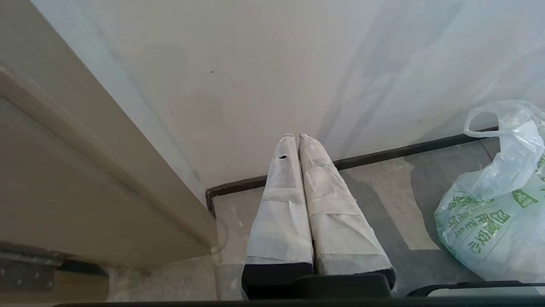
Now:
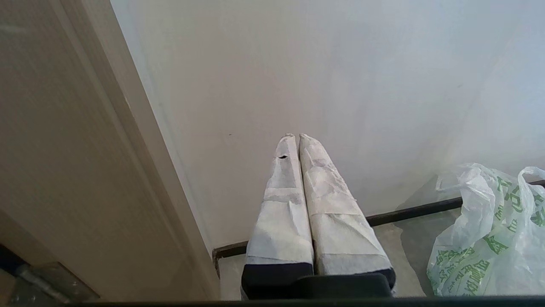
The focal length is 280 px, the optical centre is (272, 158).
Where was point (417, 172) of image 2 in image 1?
[445, 107]
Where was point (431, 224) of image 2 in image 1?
[445, 159]
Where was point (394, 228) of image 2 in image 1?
[403, 164]
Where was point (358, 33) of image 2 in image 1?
out of view
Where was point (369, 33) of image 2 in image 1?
out of view
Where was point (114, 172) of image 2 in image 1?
[37, 162]
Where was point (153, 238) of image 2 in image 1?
[126, 215]
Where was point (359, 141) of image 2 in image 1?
[386, 75]
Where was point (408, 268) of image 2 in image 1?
[413, 207]
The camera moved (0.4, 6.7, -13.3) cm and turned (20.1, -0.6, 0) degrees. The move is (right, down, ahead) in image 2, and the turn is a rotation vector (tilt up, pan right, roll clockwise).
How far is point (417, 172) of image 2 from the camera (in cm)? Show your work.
Same point in image 1: (445, 107)
Lens distortion: small
Corrected for the turn = (445, 107) rotated by (-20.1, 0.6, 0) degrees = (449, 206)
Disparity in y = 206 - 172 = 34 px
Pixels from centre = 206 - 158 = 48 px
Depth = (focal length * move down - pixels from centre * move ahead) / disparity = (280 * 6.7 - 48 * (-13.3)) / 34 = (1876 - (-638.4)) / 34 = 2514.4 / 34 = 74.0 cm
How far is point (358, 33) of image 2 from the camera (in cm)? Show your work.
Same point in image 1: out of view, so can't triangulate
Estimated depth ~ 45.7 cm
